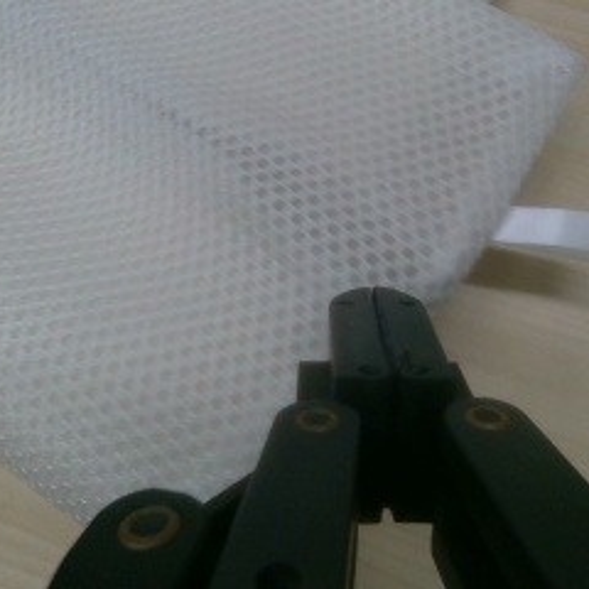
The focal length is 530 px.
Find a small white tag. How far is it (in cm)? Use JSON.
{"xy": [560, 231], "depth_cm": 14.4}
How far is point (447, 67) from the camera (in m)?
0.150
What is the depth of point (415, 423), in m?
0.078
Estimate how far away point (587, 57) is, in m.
0.172
